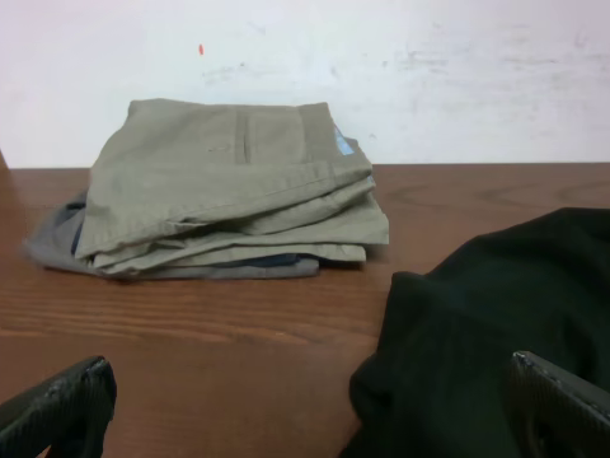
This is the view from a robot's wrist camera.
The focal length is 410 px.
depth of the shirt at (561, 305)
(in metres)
Estimated at 0.243 m.
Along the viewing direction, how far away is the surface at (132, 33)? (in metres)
Looks like 0.546 m.
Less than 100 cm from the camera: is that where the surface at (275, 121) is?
Yes
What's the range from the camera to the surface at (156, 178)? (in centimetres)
Around 37.9 cm.
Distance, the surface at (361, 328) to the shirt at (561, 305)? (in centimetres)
roughly 14.5 cm
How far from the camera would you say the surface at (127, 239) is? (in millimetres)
The camera is 354 mm from the surface at (127, 239).
